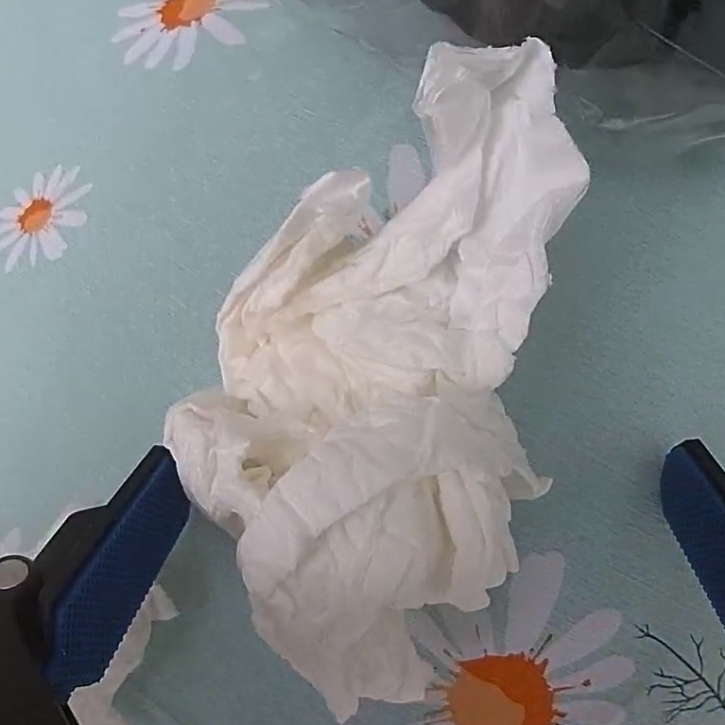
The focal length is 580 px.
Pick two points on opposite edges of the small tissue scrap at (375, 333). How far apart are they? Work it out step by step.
Real size ≈ 5.4 cm
Edge pixels: (261, 250), (516, 437)
Apparent size = √((516 - 261)² + (437 - 250)²) = 316 px
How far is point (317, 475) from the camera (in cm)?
8.2
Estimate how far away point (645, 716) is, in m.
0.090
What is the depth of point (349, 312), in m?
0.093
